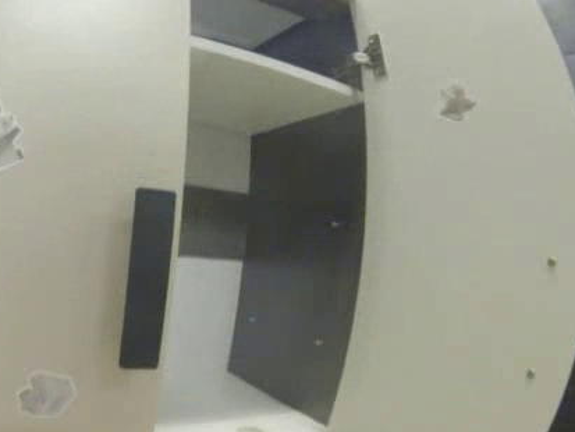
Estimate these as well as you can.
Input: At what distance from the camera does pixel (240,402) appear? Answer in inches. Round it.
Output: 23 inches
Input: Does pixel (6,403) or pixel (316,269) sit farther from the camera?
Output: Pixel (316,269)
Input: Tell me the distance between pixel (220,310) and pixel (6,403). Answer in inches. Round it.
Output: 18 inches
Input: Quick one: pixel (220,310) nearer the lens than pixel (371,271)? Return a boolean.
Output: False
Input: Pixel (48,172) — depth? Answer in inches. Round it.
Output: 12 inches
